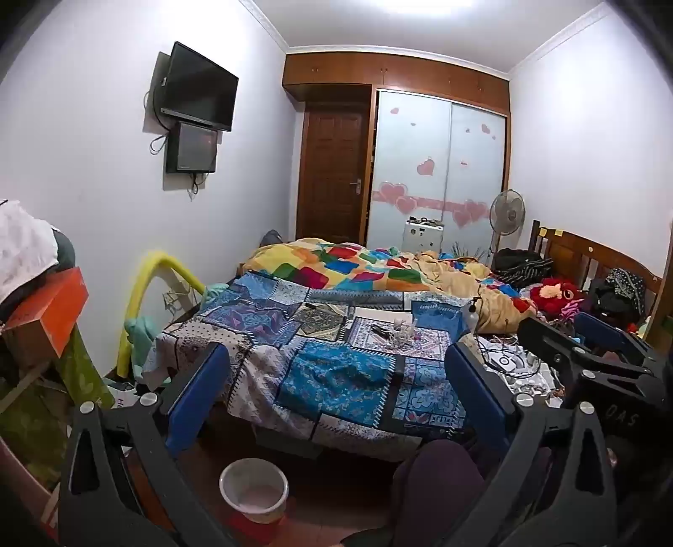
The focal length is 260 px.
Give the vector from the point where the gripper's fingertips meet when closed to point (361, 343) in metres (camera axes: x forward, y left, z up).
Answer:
(0.567, -0.070, -0.166)

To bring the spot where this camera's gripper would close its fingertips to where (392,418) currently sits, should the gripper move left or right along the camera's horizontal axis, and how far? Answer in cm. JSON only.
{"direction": "right", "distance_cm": 13.3}

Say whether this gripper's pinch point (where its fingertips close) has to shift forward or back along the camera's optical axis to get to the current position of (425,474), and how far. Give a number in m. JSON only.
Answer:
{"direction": "forward", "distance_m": 0.190}

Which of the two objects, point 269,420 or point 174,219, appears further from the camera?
point 174,219

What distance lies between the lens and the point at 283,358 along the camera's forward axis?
0.609 metres

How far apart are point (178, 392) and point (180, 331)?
0.655 meters

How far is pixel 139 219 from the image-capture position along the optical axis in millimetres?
975

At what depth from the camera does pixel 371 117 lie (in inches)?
88.03

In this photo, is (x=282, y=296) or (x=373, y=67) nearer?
(x=282, y=296)

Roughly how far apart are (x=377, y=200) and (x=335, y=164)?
930 millimetres

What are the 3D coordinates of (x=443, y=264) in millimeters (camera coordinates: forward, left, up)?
(1519, -663, 44)

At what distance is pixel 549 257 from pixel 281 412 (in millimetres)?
1904

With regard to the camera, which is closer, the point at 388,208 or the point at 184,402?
the point at 184,402

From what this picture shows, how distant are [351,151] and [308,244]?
2.027 metres

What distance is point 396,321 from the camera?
0.764 meters

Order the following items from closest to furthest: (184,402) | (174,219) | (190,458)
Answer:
(184,402)
(190,458)
(174,219)

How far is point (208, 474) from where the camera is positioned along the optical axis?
1.939 feet

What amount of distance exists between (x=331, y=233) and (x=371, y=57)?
2.240 m

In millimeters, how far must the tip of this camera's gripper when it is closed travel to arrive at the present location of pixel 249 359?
522

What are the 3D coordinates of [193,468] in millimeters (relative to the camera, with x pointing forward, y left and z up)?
(597, 498, -684)

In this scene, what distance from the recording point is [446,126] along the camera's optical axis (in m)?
2.171

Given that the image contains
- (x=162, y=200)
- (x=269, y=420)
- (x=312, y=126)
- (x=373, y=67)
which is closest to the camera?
(x=269, y=420)

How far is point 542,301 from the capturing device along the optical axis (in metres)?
1.063

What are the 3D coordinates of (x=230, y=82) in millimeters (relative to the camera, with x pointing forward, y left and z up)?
(1287, 717, 1271)

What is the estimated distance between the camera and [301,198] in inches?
128.07

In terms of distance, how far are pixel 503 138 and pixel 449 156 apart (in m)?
0.726

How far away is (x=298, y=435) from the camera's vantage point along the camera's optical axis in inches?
21.25
